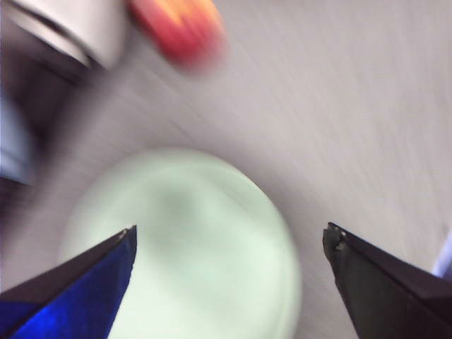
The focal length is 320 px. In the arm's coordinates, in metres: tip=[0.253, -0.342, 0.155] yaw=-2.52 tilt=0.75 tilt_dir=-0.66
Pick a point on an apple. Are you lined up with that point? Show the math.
Apple: pixel (180, 28)
Spot straight below the gripper: (278, 263)
Offset right in the image ≈ -0.075 m
Offset up in the image ≈ 0.213 m
Image right, in the arm's axes = (cos(yaw), sin(yaw)) = (cos(-2.52), sin(-2.52)) = (-0.813, -0.582)
Image up, in the arm's axes = (-sin(yaw), cos(yaw)) = (0.582, -0.813)
Move = offset right · image right + offset up · image up = -0.075 · (-0.813, -0.582) + 0.213 · (0.582, -0.813) = (0.185, -0.130) m
New position = tip + move = (0.253, -0.342) + (0.185, -0.130) = (0.438, -0.472) m
Length of the move = √(0.185² + (-0.130)²) = 0.226 m
Lined up (within 0.02 m)? 0.226 ≥ 0.02, so no
